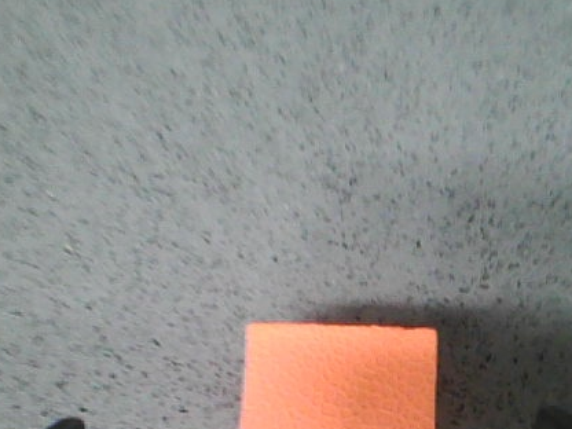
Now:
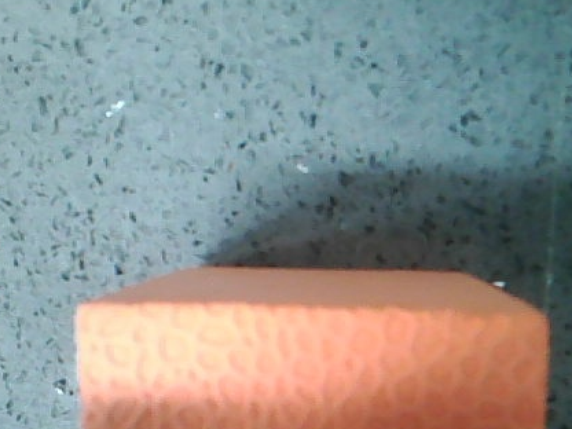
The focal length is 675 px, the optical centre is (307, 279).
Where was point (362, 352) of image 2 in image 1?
moved
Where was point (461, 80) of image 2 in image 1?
out of view
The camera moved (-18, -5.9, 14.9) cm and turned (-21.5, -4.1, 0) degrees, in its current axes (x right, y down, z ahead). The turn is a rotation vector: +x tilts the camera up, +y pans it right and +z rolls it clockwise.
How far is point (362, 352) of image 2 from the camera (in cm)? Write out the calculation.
Match in image 1: it moved, so can't triangulate
Estimated depth ~ 8.3 cm
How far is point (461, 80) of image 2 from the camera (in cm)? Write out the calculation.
Match in image 1: out of view, so can't triangulate
Estimated depth ~ 13.7 cm
